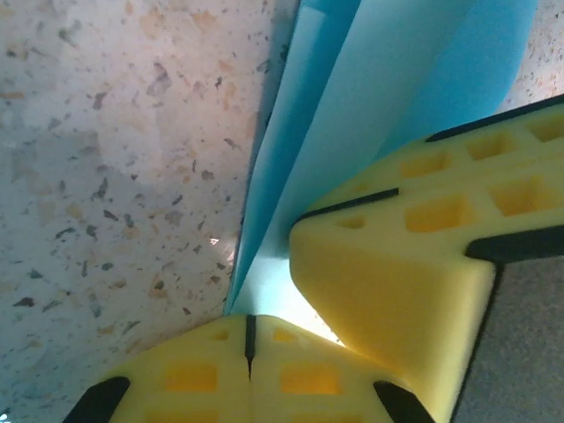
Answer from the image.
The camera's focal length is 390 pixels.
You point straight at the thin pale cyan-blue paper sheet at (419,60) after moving 3.9 cm right and 6.0 cm up.
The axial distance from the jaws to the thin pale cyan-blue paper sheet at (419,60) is 2.8 cm.
